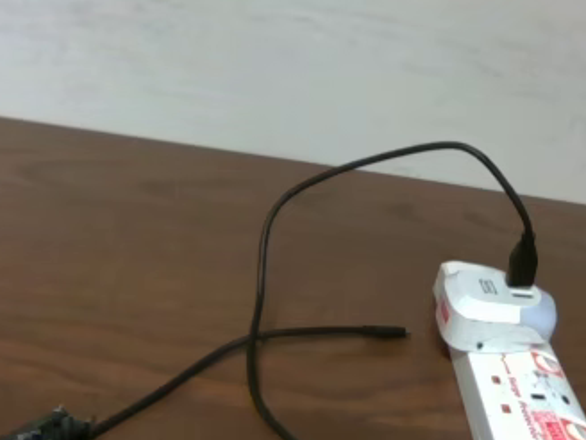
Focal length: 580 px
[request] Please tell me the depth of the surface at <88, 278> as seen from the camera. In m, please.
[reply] 0.407
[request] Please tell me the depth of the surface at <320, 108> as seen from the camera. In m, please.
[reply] 0.599
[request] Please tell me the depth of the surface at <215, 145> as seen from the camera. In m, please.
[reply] 0.625
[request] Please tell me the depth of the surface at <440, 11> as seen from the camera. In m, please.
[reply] 0.549
